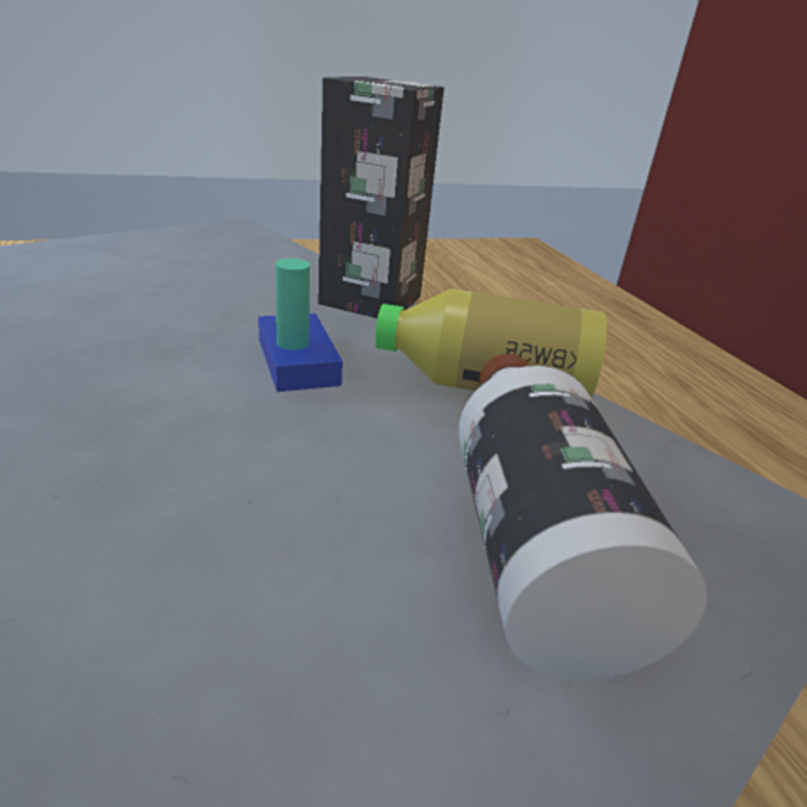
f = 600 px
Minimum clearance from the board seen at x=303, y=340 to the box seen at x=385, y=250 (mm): 55
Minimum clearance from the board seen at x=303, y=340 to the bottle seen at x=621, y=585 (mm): 91
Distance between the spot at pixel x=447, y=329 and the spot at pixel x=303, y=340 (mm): 95
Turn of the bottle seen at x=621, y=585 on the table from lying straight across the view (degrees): 87
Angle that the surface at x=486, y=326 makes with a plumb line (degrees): 44
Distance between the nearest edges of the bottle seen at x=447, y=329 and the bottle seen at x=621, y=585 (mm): 12
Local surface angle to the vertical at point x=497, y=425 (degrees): 42
